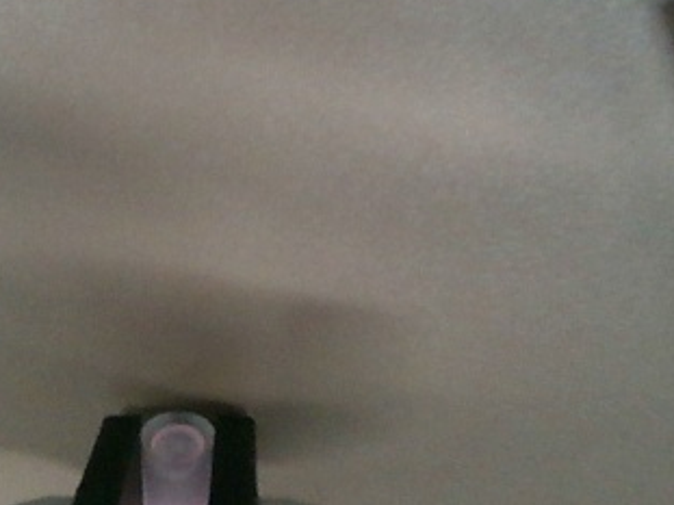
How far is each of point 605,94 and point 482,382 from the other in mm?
56

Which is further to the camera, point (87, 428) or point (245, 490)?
point (87, 428)

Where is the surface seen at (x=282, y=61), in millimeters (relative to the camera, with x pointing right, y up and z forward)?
(-8, 29, 124)

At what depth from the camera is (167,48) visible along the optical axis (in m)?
0.12

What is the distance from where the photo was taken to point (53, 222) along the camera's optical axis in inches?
5.39

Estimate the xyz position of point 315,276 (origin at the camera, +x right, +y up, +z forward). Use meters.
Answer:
(-0.004, -0.004, 0.144)

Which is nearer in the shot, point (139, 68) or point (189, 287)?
point (139, 68)

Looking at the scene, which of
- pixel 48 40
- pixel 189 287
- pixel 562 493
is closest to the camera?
pixel 48 40

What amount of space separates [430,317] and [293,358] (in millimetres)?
25

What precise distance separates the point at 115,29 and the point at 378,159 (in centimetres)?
4.5

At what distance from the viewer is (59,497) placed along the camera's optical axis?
0.560ft

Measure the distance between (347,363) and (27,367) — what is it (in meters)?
0.06

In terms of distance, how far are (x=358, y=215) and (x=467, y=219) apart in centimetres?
1.7

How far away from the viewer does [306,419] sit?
16.1 centimetres

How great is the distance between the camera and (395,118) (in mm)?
129

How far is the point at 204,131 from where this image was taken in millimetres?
129

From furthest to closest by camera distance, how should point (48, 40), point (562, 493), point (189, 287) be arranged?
point (562, 493)
point (189, 287)
point (48, 40)

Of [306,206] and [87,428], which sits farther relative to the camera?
[87,428]

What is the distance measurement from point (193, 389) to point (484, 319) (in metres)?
0.05

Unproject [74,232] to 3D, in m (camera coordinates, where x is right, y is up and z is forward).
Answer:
(-0.044, 0.003, 0.138)

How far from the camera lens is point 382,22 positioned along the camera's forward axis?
0.398 feet

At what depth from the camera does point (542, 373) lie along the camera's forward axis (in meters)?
0.16

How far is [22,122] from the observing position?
0.418ft
